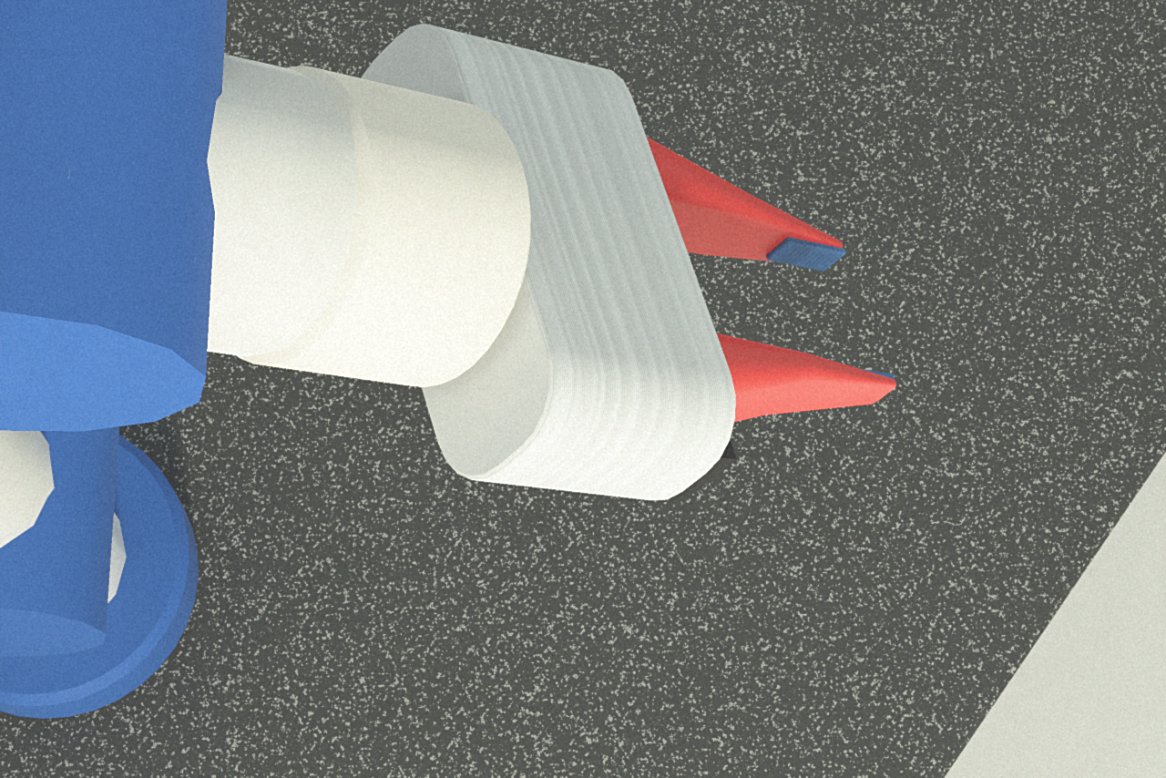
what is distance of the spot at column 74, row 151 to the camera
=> about 58.2 cm
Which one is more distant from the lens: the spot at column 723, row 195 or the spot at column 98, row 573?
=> the spot at column 98, row 573
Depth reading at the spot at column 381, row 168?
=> about 64.8 cm
